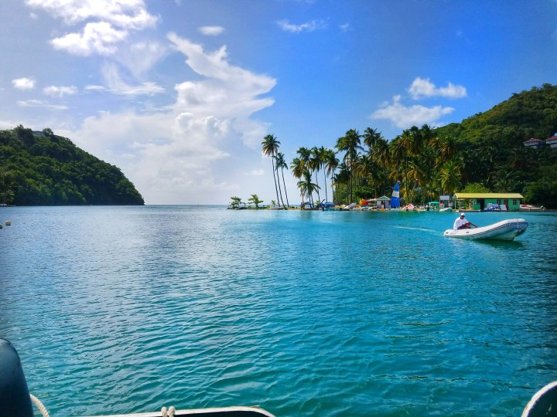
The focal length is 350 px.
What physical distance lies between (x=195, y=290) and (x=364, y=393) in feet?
29.6

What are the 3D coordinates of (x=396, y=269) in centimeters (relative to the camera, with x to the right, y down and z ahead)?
(601, 313, 1780)

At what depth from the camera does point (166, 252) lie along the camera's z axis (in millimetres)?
24812

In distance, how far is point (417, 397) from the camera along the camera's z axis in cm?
614

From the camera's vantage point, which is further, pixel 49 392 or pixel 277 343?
pixel 277 343

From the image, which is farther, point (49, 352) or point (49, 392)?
point (49, 352)

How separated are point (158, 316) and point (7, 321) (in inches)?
174

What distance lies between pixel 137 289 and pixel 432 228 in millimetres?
35030

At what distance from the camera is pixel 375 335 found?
8.99m

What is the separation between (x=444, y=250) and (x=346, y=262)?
8921 mm

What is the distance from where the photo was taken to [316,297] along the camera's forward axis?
41.5ft

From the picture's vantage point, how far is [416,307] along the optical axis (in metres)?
11.4

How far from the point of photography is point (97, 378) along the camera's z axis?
6.91 m

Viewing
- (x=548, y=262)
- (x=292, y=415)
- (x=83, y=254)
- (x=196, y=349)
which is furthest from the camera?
(x=83, y=254)

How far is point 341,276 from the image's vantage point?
1634 centimetres

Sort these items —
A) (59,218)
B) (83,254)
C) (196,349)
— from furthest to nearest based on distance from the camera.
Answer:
(59,218), (83,254), (196,349)

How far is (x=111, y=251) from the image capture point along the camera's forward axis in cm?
2556

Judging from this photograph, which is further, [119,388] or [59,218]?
[59,218]

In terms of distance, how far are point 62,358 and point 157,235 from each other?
31.3 metres

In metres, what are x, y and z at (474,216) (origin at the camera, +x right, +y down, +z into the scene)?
(32.96, 1.37, 58.69)

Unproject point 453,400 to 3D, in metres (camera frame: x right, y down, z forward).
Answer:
(3.04, 3.33, 6.05)

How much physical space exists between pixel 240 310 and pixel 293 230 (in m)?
30.9

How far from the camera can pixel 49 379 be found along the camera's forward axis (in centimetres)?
696
